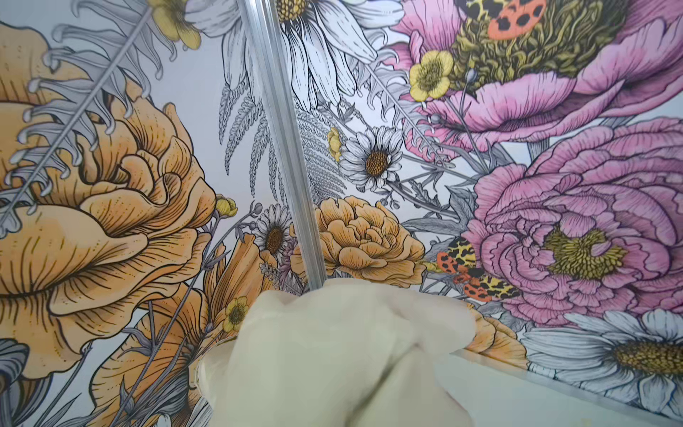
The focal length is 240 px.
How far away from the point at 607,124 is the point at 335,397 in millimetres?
415

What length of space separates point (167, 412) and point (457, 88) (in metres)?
0.578

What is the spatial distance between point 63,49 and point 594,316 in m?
0.762

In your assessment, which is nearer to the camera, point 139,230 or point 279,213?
point 139,230

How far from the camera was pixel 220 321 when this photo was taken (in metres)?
0.393

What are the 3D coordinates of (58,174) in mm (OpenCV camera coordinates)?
(-241, -25, 210)

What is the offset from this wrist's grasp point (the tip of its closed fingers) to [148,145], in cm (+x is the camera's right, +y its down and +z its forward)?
(-20.7, -11.4, 17.6)

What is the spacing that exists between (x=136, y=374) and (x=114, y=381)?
0.075 feet

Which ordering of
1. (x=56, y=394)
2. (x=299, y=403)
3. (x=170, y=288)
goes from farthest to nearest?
(x=170, y=288) > (x=56, y=394) > (x=299, y=403)

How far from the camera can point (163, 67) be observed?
0.898ft

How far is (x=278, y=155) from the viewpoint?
0.467 meters

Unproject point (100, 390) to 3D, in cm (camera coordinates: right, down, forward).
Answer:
(-25.0, 18.7, 25.8)

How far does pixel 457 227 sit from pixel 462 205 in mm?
44

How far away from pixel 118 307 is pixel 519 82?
53.5 cm

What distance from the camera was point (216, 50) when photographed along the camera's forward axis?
331 millimetres

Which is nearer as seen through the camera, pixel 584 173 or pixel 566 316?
pixel 584 173

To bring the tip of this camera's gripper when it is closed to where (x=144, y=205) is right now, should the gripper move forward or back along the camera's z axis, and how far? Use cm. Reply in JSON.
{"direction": "forward", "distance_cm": 18.0}

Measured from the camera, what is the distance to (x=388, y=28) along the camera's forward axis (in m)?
0.331

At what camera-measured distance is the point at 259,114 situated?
16.38 inches

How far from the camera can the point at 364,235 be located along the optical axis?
21.31 inches

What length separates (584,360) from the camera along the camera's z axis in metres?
0.453

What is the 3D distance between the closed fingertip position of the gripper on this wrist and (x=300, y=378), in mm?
21

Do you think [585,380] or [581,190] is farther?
[585,380]

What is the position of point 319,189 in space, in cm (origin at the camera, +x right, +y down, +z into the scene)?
(-3.1, -3.4, 52.7)

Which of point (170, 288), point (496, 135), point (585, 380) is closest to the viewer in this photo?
point (170, 288)

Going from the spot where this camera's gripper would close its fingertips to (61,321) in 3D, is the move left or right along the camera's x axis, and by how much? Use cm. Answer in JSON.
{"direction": "left", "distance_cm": 25.3}

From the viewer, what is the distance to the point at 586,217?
13.43 inches
